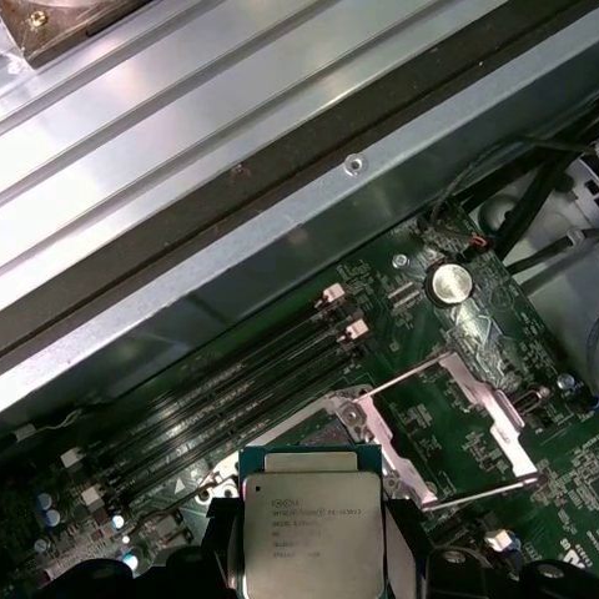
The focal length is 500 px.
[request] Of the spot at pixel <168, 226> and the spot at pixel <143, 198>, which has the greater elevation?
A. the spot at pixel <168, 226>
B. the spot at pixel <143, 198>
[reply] A
